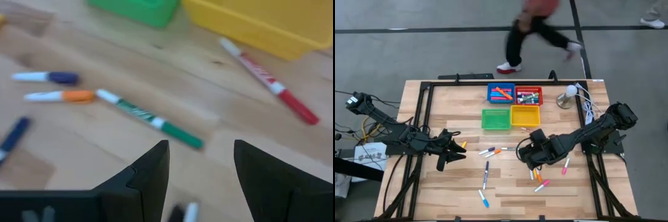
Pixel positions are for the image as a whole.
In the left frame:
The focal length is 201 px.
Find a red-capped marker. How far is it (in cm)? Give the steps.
Pixel: (269, 79)
Opposite edges: (221, 37), (316, 124)
Size in pixels = sqrt((316 - 221)**2 + (124 - 37)**2) = 129 px
Actual size ~ 13.9 cm
Depth = focal length * actual size / size in pixels = 201 * 13.9 / 129 = 21.7 cm
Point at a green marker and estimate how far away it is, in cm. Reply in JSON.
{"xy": [150, 119], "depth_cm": 21.9}
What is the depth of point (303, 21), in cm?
22.4
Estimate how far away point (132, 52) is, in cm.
24.9
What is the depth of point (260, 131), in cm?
21.3
